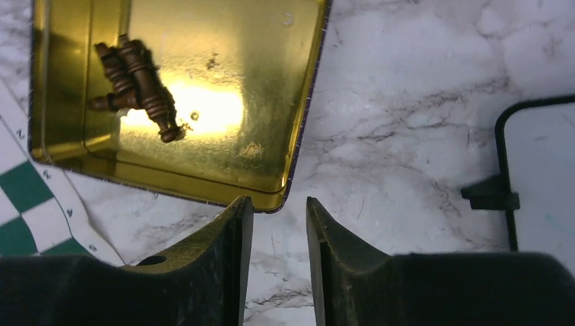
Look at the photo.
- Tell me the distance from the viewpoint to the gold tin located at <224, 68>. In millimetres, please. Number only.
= 225
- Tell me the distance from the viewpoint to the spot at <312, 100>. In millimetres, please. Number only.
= 233
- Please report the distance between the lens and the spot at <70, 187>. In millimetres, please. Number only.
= 248
